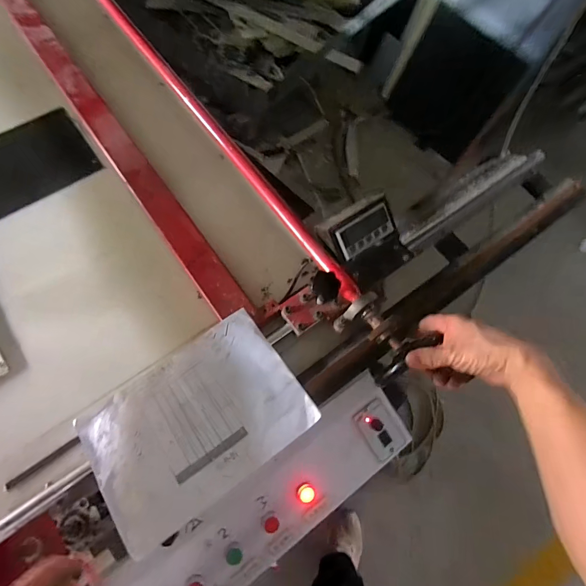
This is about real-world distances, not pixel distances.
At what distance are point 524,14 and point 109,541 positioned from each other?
2.199m

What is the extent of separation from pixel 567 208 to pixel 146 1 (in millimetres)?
1868

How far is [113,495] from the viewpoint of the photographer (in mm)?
485

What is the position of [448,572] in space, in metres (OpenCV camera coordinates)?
(0.552, 0.990, 1.295)

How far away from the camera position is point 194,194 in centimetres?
81.8

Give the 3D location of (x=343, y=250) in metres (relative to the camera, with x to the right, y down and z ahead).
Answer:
(0.080, -0.067, 0.579)

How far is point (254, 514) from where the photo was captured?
1.936ft

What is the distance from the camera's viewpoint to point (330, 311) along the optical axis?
1.921ft

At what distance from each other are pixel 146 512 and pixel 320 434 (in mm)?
285

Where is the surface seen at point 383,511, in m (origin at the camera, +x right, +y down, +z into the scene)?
(0.353, 0.853, 1.426)

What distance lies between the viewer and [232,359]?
1.820 ft

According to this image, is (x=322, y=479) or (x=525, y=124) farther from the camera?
(x=525, y=124)

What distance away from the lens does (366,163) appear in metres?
1.987

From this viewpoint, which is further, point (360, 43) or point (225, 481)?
point (360, 43)

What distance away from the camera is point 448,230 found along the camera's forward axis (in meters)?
0.703

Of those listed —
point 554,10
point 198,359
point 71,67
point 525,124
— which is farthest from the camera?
point 525,124

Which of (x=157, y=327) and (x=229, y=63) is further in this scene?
(x=229, y=63)

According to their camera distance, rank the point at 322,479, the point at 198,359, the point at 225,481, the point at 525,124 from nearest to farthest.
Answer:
the point at 225,481, the point at 198,359, the point at 322,479, the point at 525,124

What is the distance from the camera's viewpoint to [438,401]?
1.412 meters

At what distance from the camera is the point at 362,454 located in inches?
25.36

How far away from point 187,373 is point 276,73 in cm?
151.4

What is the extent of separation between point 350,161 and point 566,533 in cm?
175.5

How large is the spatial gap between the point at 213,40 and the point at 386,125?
3.113 ft
